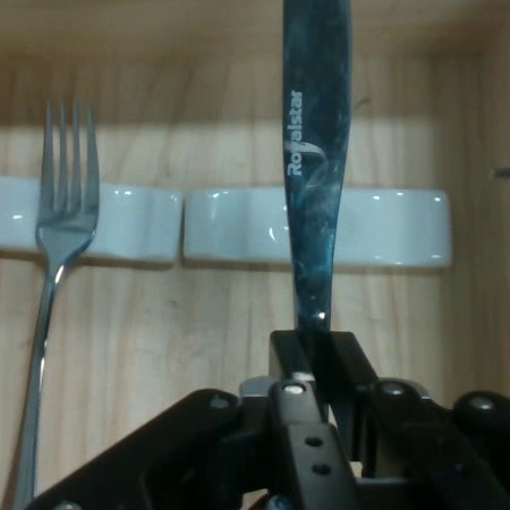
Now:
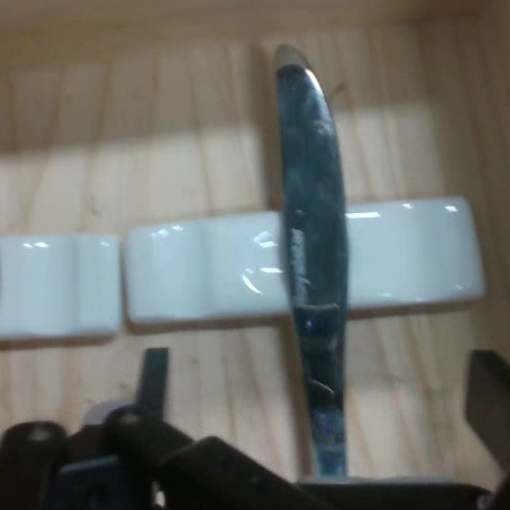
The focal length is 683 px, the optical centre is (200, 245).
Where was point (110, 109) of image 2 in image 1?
[188, 99]
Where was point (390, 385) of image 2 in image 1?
[371, 326]
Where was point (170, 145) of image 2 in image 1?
[230, 131]
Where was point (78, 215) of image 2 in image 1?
[155, 175]
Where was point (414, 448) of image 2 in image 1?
[383, 374]
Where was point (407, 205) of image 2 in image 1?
[401, 193]
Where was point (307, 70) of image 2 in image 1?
moved
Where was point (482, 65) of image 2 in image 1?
[476, 94]
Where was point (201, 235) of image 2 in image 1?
[243, 198]
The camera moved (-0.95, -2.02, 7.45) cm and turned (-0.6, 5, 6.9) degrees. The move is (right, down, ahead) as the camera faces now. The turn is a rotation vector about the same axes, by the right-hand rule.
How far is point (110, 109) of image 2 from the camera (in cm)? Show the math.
Same point in image 1: (188, 99)
Lens distortion: small
With the camera's turn undone = (188, 99) rotated by (0.6, -5, -6.9) degrees = (110, 97)
Disparity in y = 97 - 109 = -12 px
Pixels from centre = 97 - 245 = -148 px
Depth = (focal length × move down - pixels from centre × move ahead) / disparity = (683 × (-2.02) - (-148) × 7.45) / (-12) = (-1379.66 - (-1102.6)) / (-12) = -277.06 / (-12) = 23.1 cm
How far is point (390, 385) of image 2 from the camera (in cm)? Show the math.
Same point in image 1: (371, 326)
Lens distortion: small
With the camera's turn undone = (371, 326) rotated by (0.6, -5, -6.9) degrees = (317, 300)
Disparity in y = 300 - 385 = -85 px
Pixels from centre = 300 - 245 = 55 px
Depth = (focal length × move down - pixels from centre × move ahead) / disparity = (683 × (-2.02) - 55 × 7.45) / (-85) = (-1379.66 - 409.75) / (-85) = -1789.41 / (-85) = 21.1 cm
